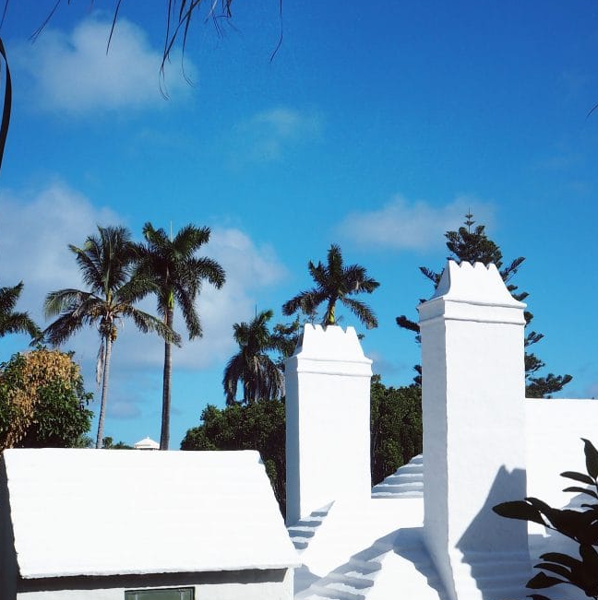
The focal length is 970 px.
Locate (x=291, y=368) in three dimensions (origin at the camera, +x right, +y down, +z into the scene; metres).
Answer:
(-0.13, 1.09, 15.37)

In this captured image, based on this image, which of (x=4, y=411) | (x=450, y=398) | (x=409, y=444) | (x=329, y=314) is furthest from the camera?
(x=329, y=314)

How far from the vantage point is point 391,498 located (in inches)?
568

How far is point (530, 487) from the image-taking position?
503 inches

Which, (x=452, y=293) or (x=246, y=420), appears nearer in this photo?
(x=452, y=293)

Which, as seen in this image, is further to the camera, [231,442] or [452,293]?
[231,442]

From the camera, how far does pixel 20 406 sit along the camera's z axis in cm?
2161

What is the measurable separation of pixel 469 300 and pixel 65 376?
49.1 ft

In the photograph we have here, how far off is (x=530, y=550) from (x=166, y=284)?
1256 inches

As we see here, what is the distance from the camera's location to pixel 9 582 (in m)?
12.4

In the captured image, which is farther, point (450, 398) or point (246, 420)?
point (246, 420)

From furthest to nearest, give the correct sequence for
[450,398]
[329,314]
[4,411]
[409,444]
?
[329,314] > [409,444] > [4,411] > [450,398]

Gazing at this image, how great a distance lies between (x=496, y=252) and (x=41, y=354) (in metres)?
24.8

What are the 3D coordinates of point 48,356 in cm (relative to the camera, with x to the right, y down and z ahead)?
(-654, 147, 2513)

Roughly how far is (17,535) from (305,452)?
4822 millimetres

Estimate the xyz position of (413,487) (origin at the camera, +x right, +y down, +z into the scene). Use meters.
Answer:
(1.70, 2.77, 14.37)

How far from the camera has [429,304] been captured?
12.0 meters

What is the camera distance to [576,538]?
4.10 meters

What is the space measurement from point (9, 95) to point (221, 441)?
41.9m

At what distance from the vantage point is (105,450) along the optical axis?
13.3 metres

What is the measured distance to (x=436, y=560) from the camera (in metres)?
11.4

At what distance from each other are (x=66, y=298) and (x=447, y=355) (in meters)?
31.4

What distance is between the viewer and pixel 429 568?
1138 cm
